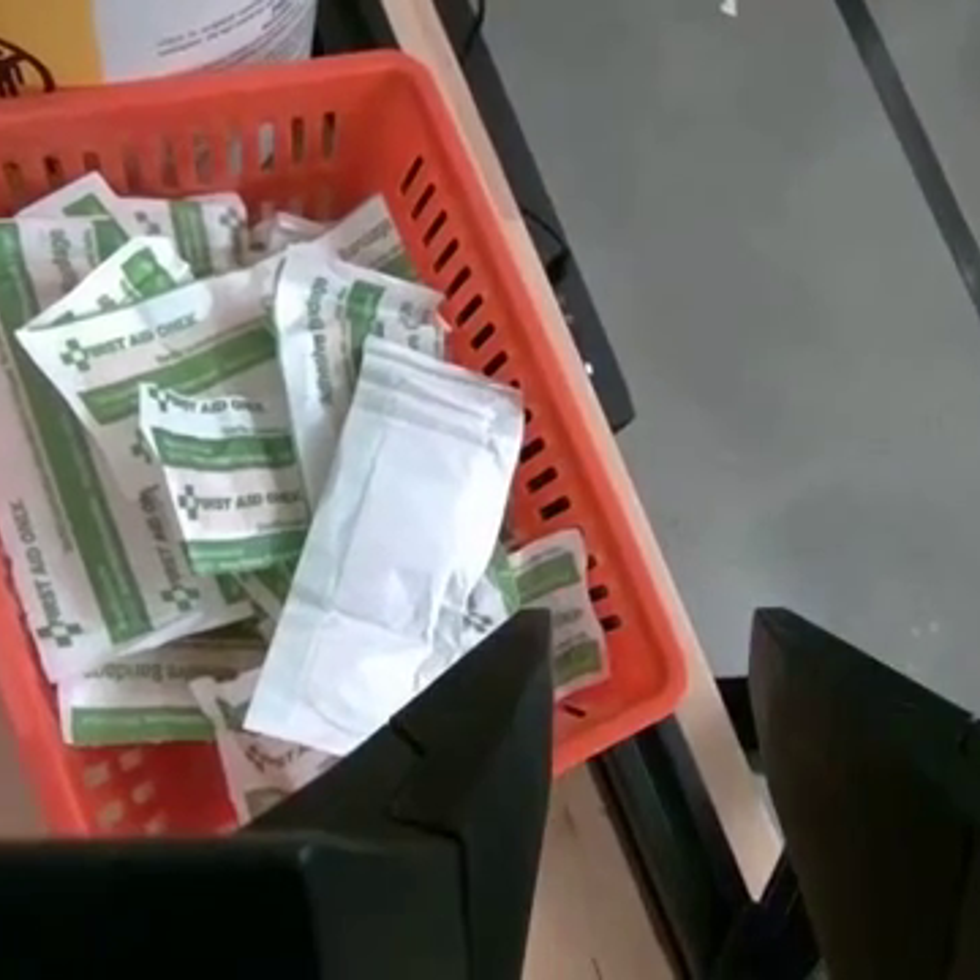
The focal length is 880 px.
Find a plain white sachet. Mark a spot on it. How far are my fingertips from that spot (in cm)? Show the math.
Where the fingertips would meet: pixel (663, 637), depth ≈ 10.9 cm
Plain white sachet: pixel (409, 513), depth ≈ 16.4 cm
Forward = object depth − fingertip depth = 16.4 − 10.9 = 5.5 cm
Right of the fingertips ≈ -4.2 cm
Down from the fingertips ≈ -1.4 cm
Total distance = √(forward² + right² + down²) = √(5.5² + (-4.2)² + (-1.4)²) = 7.1 cm
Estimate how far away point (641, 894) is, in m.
0.220
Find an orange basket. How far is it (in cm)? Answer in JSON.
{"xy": [319, 134], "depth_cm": 19.5}
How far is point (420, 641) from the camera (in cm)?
15.9
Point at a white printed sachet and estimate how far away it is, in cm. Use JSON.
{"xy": [112, 594], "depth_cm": 15.1}
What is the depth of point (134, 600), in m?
0.152
